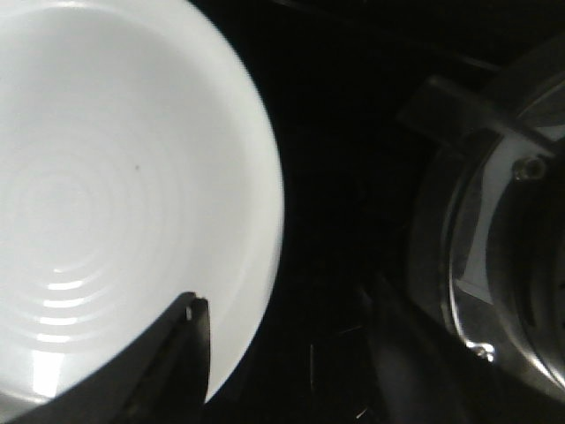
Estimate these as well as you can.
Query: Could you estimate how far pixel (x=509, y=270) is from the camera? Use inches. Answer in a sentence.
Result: From the viewpoint of this photo, pixel (x=509, y=270) is 6.0 in away.
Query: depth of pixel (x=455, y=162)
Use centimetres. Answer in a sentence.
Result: From the lens, pixel (x=455, y=162) is about 15.3 cm away.
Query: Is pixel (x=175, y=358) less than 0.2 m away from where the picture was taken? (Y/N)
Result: Y.
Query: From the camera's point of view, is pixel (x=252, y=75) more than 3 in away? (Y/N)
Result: Y.
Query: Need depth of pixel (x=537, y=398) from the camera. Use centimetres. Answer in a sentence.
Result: The camera sees pixel (x=537, y=398) at a depth of 6.5 cm.
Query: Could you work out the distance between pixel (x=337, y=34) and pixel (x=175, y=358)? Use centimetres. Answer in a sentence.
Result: Pixel (x=175, y=358) lies at a distance from pixel (x=337, y=34) of about 12.8 cm.
